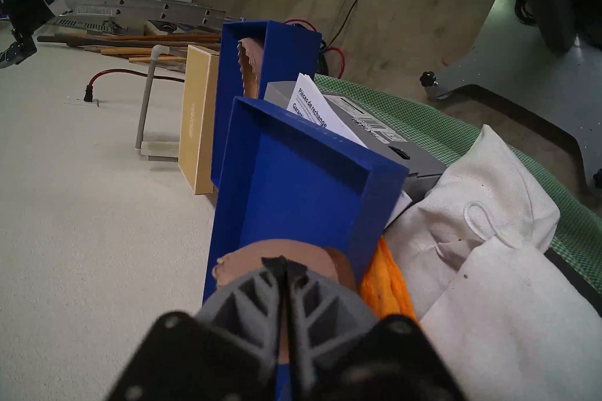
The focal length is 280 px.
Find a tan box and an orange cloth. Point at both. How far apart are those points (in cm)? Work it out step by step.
Tan box: at (201, 70), depth ≈ 51.1 cm
Orange cloth: at (383, 289), depth ≈ 17.9 cm
Difference in the image plane ≈ 36.1 cm
Depth difference = 51.1 - 17.9 = 33.2 cm
Straight-line distance = √(difference in the image plane² + depth difference²) = √(36.1² + 33.2²) = 49.0 cm
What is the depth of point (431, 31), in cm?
112.0
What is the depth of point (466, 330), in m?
0.155
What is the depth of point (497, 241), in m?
0.152
